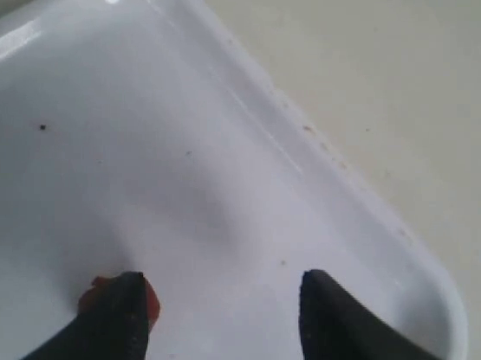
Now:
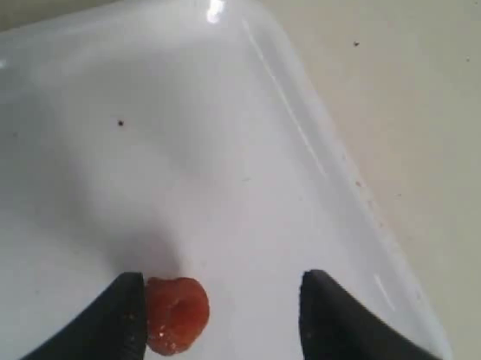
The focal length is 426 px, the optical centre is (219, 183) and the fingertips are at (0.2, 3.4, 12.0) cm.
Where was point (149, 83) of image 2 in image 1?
[65, 81]
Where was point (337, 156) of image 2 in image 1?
[279, 106]
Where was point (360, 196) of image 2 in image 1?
[314, 141]
